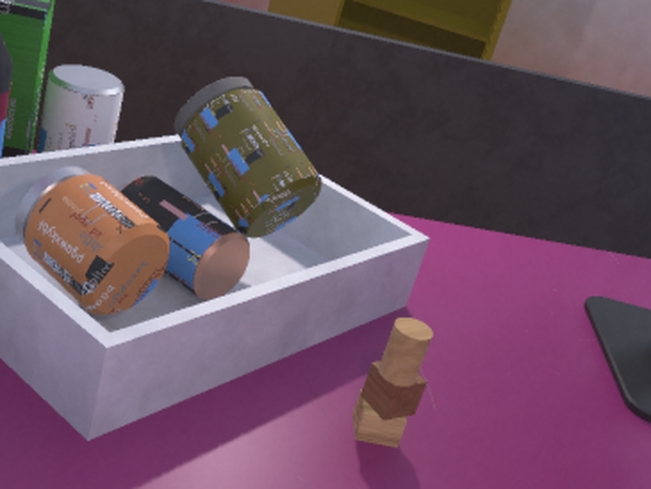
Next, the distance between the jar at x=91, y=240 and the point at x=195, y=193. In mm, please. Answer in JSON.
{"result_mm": 318}
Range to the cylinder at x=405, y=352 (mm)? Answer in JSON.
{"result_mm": 662}
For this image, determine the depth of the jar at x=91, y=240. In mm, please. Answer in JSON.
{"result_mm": 665}
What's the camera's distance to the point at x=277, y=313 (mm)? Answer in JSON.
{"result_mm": 723}
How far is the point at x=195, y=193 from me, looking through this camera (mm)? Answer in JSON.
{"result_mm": 978}
